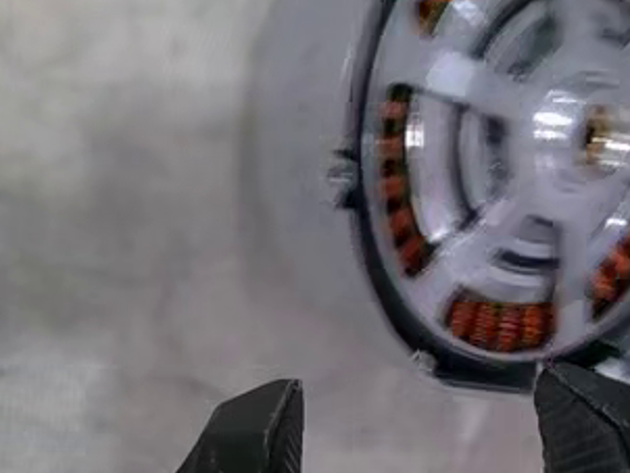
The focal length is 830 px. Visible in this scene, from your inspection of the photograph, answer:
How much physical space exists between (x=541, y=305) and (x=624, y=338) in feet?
0.059

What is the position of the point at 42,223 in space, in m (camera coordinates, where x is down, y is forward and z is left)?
(-0.002, 0.126, 0.041)

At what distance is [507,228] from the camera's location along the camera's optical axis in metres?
0.136

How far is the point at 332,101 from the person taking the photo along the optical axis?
141 mm

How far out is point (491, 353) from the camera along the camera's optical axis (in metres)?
0.140

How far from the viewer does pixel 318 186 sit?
14.4 centimetres

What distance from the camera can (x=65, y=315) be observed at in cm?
13.1

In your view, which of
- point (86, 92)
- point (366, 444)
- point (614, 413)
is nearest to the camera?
point (614, 413)

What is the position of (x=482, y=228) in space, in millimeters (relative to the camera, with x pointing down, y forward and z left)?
(-1, 135, -27)

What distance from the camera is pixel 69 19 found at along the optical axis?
0.404 feet

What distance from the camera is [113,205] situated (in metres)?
0.131

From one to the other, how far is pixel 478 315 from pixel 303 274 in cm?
3.2

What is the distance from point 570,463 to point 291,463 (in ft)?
0.102

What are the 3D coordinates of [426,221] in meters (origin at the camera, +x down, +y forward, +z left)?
(-0.002, 0.131, -0.017)

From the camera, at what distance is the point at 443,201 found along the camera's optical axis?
13.1cm

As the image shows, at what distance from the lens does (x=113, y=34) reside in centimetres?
12.6

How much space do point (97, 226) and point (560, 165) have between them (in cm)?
7.5

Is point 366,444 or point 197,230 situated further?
point 366,444

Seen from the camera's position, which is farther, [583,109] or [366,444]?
[366,444]

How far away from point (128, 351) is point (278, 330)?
27 mm

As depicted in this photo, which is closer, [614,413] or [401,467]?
[614,413]

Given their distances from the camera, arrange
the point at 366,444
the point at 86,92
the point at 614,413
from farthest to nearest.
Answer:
the point at 366,444, the point at 86,92, the point at 614,413
